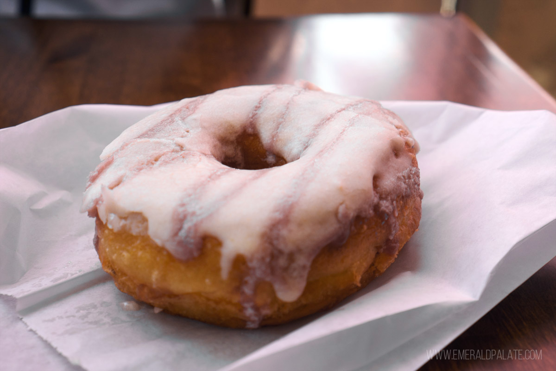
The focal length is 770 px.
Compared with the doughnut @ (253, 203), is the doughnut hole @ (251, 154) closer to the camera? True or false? false
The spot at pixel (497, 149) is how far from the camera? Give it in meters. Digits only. 0.26
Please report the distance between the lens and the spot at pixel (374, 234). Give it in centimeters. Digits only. 21
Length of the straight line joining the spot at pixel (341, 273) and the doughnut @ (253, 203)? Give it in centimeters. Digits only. 3
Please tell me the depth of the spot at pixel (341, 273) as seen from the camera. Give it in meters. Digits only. 0.21
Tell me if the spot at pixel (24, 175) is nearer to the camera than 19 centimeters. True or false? false
